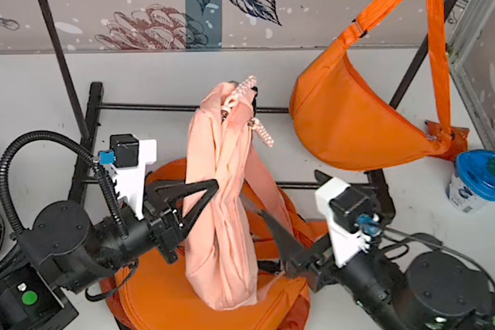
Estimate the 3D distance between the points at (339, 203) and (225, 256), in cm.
18.9
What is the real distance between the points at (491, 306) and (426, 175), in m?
0.618
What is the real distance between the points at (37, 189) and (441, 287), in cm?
75.0
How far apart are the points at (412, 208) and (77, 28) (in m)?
0.818
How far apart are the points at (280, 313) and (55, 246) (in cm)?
42.1
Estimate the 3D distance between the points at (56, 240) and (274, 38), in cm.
87.2
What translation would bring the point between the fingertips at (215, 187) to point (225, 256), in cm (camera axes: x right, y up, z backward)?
1.0, -8.1, 1.2
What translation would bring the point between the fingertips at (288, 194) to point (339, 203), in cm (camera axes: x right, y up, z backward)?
2.2, 1.6, 12.9
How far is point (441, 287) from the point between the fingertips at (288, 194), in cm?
20.6
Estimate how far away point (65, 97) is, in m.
0.942
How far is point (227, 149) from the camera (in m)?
0.634
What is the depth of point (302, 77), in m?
0.869
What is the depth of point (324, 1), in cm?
117.2
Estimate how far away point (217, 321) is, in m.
0.747
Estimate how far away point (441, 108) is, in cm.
86.3
